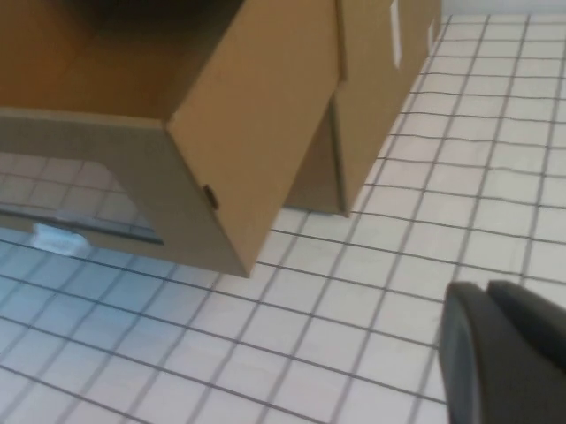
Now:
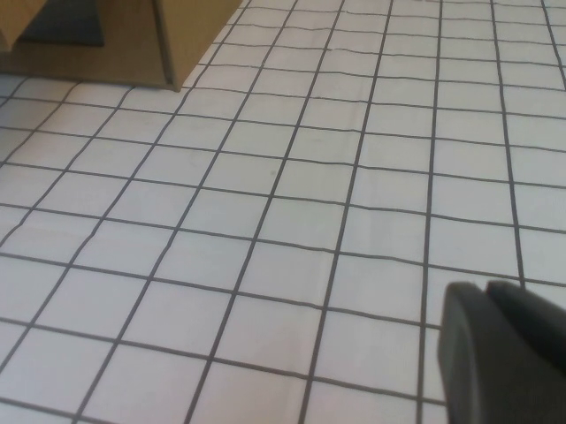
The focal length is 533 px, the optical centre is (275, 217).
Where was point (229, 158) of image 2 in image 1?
[395, 297]
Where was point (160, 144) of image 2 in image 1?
[334, 277]
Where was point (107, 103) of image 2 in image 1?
[289, 229]
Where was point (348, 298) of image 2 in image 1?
out of view
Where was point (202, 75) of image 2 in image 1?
[369, 198]
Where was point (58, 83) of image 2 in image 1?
hidden
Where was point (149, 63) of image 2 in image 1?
[322, 195]
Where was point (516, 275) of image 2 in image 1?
out of view
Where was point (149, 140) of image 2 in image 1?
[324, 272]
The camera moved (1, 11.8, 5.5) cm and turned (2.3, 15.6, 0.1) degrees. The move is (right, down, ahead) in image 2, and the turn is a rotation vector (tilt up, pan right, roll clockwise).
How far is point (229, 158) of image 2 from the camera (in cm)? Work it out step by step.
In image 1: (395, 297)
Lens distortion: small
With the camera's turn undone = (395, 297) rotated by (-2.3, -15.6, -0.1) degrees = (248, 317)
Parallax in y = 317 − 158 = 159 px
Pixels from centre = 317 − 217 = 100 px
Depth = (focal length × move down − pixels from centre × move ahead) / parallax = (533 × 11.8 − 100 × 5.5) / 159 = (6289.4 − 550) / 159 = 5739.4 / 159 = 36.1 cm
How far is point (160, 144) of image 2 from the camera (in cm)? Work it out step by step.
In image 1: (334, 277)
Lens distortion: small
With the camera's turn undone = (334, 277) rotated by (-2.3, -15.6, -0.1) degrees = (188, 299)
Parallax in y = 299 − 144 = 155 px
Pixels from centre = 299 − 217 = 82 px
Depth = (focal length × move down − pixels from centre × move ahead) / parallax = (533 × 11.8 − 82 × 5.5) / 155 = (6289.4 − 451) / 155 = 5838.4 / 155 = 37.7 cm
